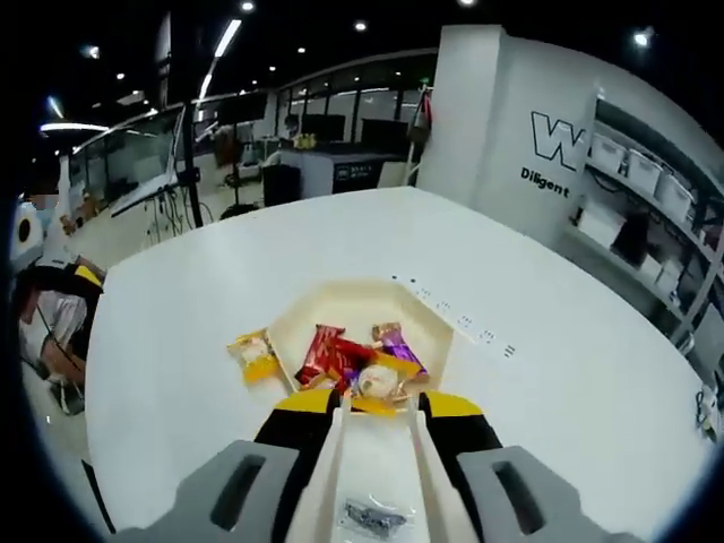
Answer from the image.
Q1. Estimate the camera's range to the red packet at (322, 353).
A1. That's 25.3 cm.

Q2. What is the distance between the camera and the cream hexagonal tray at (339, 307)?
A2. Roughly 33.8 cm.

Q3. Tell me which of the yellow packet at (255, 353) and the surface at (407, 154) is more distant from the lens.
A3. the surface at (407, 154)

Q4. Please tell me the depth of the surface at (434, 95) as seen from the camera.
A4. The surface at (434, 95) sits about 191.3 cm away.

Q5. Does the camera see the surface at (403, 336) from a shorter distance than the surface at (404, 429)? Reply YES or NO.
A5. NO.

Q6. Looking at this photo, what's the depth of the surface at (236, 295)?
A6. About 33.8 cm from the camera.

